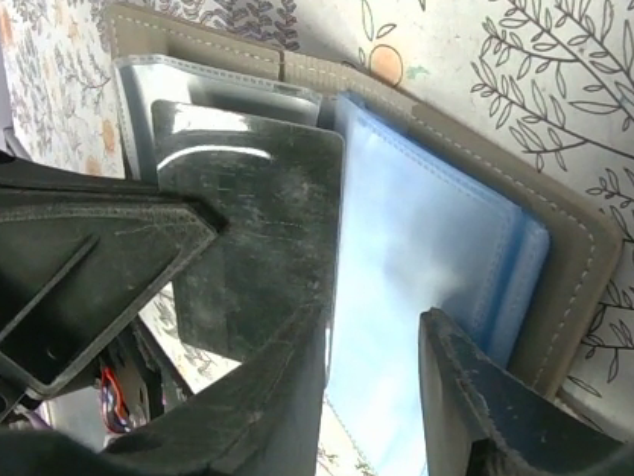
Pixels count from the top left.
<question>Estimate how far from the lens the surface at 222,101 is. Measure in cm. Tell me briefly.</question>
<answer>About 17.8 centimeters.</answer>
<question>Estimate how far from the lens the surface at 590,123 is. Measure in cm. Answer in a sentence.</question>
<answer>I'd say 11.2 centimeters.</answer>
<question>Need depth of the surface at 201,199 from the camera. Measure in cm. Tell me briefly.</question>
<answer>About 19.1 centimeters.</answer>
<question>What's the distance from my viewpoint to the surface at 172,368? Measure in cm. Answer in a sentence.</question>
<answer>I'd say 35.8 centimeters.</answer>
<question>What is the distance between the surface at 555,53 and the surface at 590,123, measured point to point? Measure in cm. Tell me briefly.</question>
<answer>About 1.5 centimeters, straight-line.</answer>
